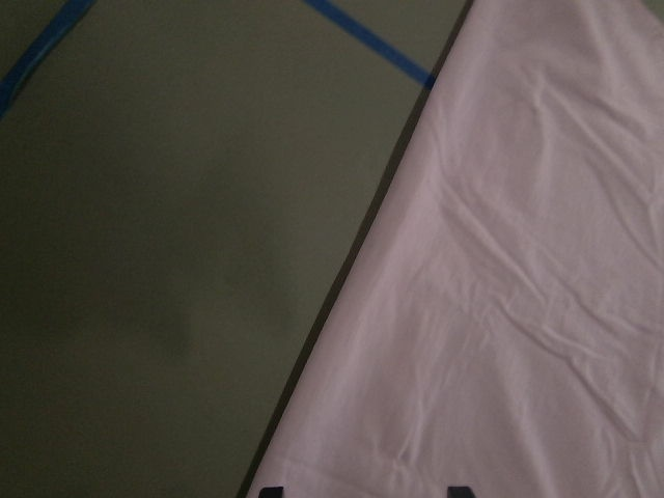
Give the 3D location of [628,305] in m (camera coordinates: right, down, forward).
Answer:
(0.205, 0.037, 0.334)

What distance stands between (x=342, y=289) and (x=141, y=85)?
0.497 feet

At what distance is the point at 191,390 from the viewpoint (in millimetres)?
242

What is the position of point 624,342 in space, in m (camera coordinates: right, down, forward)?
(0.201, 0.063, 0.331)

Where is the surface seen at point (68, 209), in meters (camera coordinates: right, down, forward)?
(-0.127, -0.021, 0.233)

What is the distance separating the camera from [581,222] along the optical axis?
1.082 feet

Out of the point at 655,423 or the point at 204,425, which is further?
the point at 655,423

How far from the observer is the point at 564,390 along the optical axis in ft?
1.040

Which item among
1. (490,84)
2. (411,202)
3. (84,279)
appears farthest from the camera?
(490,84)

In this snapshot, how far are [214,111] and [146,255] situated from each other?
0.276 feet

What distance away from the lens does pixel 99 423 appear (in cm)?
22.9

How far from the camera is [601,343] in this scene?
326 millimetres

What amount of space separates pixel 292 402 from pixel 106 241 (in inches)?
4.94

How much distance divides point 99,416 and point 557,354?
27.3 centimetres

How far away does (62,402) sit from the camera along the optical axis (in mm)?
225

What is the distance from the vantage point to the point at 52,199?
0.231 meters

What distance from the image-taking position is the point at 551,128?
329 millimetres

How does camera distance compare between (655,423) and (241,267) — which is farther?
(655,423)

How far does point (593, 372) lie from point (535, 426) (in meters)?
0.058

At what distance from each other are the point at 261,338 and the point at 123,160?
115 millimetres

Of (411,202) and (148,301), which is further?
(411,202)

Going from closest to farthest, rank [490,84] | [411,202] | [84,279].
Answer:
1. [84,279]
2. [411,202]
3. [490,84]

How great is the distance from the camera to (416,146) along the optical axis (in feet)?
0.990
